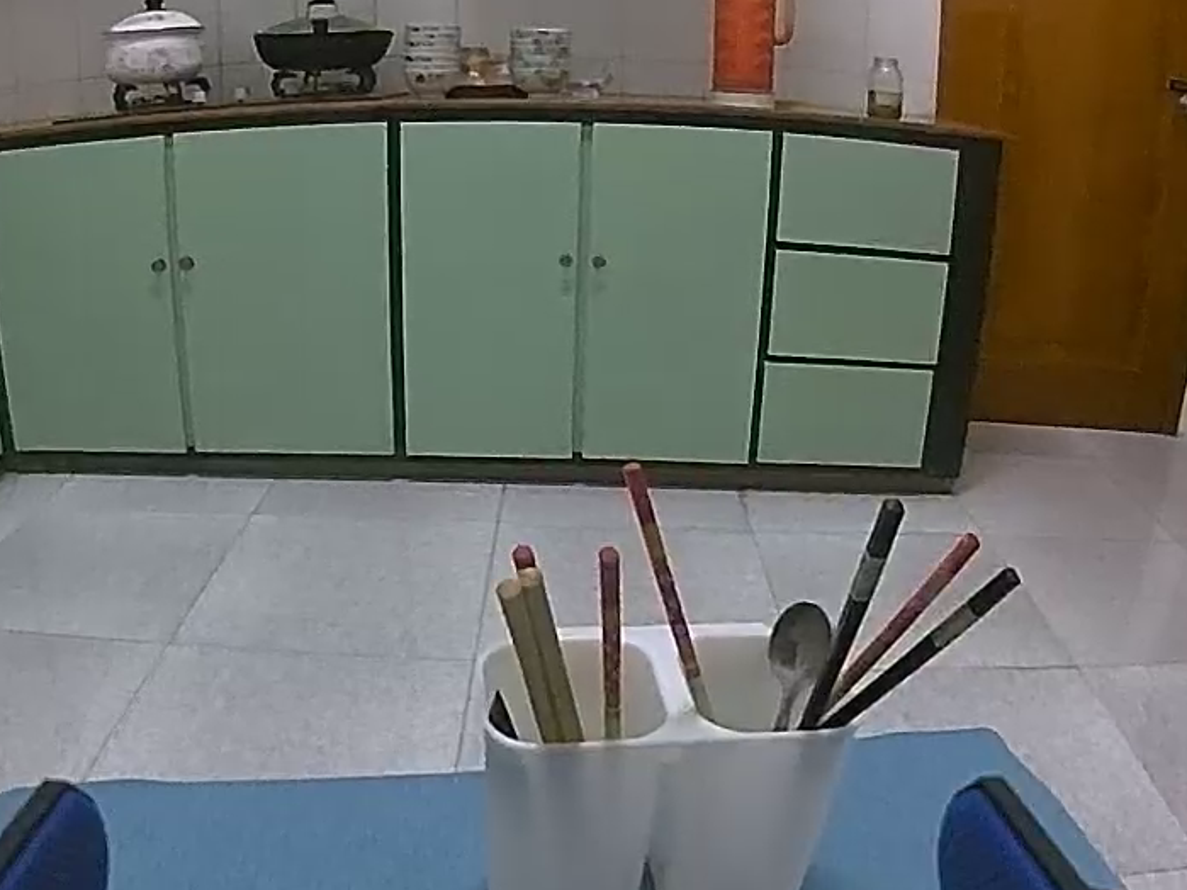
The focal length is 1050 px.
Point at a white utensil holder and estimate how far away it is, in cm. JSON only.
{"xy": [720, 804], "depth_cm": 39.6}
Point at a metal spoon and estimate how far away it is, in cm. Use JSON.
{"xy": [787, 642], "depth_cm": 43.9}
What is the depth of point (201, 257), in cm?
201.2
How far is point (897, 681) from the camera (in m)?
0.366
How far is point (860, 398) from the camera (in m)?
2.058
